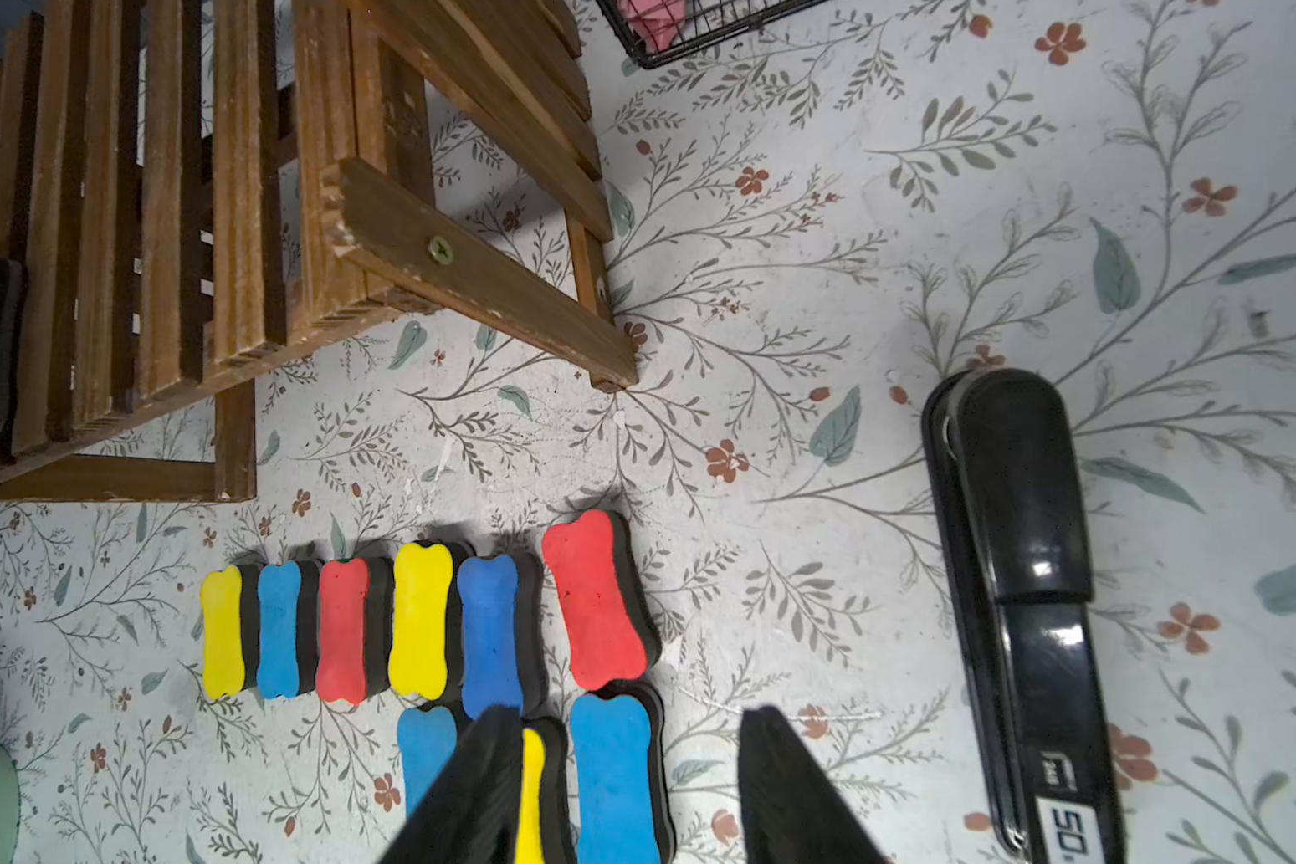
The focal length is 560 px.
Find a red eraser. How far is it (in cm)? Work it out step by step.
Location: (612, 631)
Endpoints: (562, 609), (640, 586)
Span in the image = √((640 - 562)² + (609 - 586)²) = 81 px
Physical span ≈ 3.8 cm
Depth = focal length × physical span / span in the image = 560 × 3.8 / 81 = 26.3 cm
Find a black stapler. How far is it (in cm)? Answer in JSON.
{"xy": [1003, 471], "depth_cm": 16.6}
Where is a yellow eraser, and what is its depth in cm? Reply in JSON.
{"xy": [422, 662], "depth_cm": 29.1}
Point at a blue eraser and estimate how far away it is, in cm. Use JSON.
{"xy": [289, 582], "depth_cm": 34.0}
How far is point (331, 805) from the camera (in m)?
0.33
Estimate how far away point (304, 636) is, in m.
0.34
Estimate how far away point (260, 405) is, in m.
0.40
